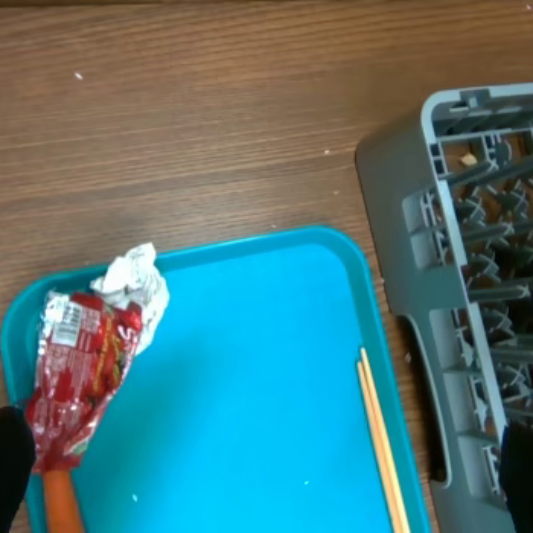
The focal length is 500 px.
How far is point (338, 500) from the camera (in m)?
0.424
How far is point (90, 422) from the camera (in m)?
0.353
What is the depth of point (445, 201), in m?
0.383
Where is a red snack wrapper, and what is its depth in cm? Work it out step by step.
Pixel: (92, 332)
Edges: (65, 468), (97, 298)
Apparent size = √((97 − 65)² + (468 − 298)²) = 173 px
Real size ≈ 12.3 cm
Depth = focal length × real size ÷ apparent size = 500 × 12.3 ÷ 173 = 35.5 cm
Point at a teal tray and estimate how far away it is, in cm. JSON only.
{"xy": [230, 451], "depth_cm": 40.5}
